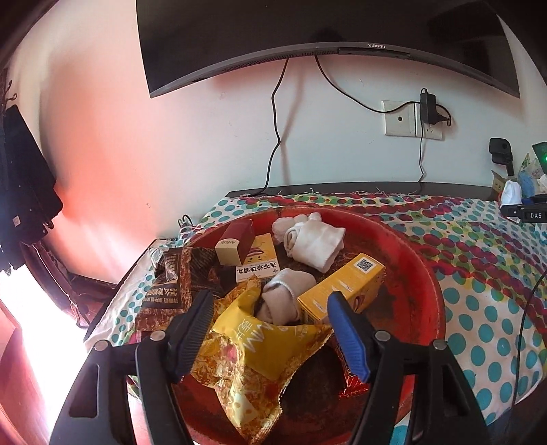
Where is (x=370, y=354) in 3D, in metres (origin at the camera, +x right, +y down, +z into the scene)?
(0.037, 0.044, 0.063)

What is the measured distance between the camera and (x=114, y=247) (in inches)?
33.11

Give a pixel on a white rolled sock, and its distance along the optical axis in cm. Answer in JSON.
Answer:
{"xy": [311, 241], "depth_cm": 24.9}

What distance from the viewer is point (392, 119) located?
0.360 meters

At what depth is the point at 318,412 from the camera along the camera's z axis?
12.2 centimetres

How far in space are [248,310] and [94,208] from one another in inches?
39.44

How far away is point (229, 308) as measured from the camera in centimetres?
15.4

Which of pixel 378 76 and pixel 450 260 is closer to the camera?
pixel 450 260

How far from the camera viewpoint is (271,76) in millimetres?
365

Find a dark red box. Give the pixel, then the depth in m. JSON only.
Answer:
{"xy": [236, 245], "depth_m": 0.233}

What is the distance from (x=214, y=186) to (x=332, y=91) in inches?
15.34

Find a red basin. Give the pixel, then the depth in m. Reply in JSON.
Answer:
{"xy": [424, 274], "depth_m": 0.175}

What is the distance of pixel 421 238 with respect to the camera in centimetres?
26.7

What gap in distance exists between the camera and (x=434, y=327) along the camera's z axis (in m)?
0.127

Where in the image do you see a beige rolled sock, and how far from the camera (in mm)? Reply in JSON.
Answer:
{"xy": [285, 294], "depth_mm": 185}

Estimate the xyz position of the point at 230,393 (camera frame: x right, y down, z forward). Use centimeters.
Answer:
(-2.8, 11.2, 11.7)

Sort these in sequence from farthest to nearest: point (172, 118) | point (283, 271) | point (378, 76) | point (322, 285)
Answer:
point (172, 118) > point (378, 76) > point (283, 271) > point (322, 285)

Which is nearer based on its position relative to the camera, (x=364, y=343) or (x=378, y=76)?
(x=364, y=343)

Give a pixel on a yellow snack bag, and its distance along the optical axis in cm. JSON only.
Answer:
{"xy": [274, 346], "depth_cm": 12.7}

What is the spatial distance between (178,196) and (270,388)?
0.600 m

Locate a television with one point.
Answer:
(325, 38)

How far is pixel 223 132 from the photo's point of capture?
46.4 cm

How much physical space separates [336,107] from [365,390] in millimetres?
490
